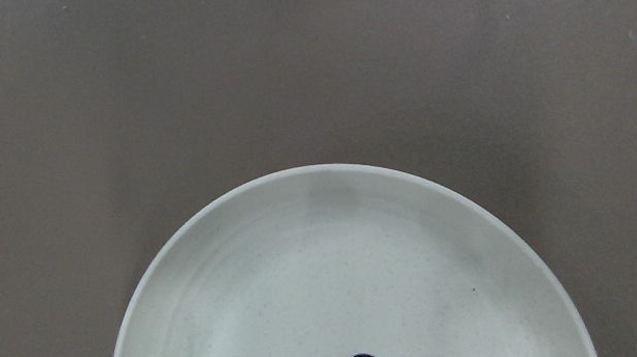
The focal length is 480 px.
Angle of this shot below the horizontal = 82°
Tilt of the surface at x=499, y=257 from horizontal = 49°
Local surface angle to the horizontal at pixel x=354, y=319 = 0°
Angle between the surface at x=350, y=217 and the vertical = 69°
